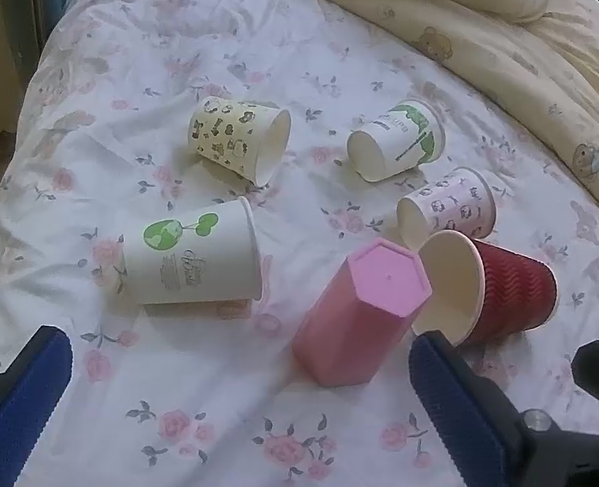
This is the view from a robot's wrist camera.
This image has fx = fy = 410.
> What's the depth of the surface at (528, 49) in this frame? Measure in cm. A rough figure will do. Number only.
55
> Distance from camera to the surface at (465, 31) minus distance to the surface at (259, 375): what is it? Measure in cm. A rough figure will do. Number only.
27
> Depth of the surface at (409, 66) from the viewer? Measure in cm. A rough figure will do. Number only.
54
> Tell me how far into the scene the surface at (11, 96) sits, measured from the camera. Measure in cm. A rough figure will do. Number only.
67
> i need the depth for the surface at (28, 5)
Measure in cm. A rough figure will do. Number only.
36
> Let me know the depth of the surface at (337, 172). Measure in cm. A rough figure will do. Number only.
39
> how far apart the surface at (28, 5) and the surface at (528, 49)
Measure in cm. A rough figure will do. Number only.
74
